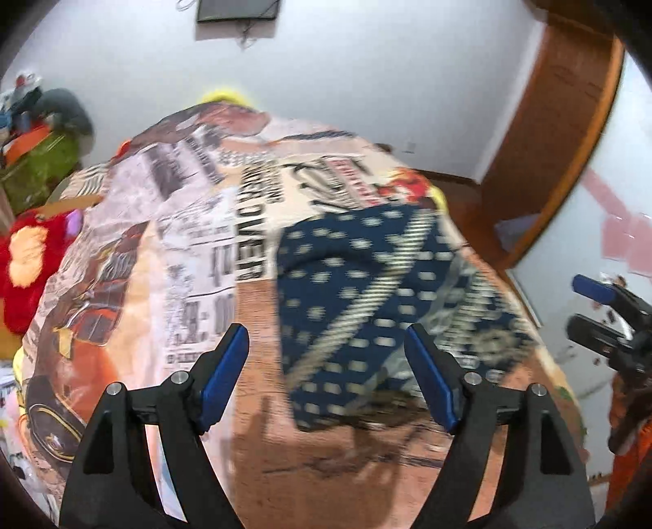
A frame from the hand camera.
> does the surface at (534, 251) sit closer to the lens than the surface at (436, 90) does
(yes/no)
Yes.
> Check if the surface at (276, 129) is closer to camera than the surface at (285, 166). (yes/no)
No.
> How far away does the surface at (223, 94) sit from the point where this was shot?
Approximately 1049 millimeters.
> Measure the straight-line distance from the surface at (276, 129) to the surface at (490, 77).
Approximately 1831 millimeters.
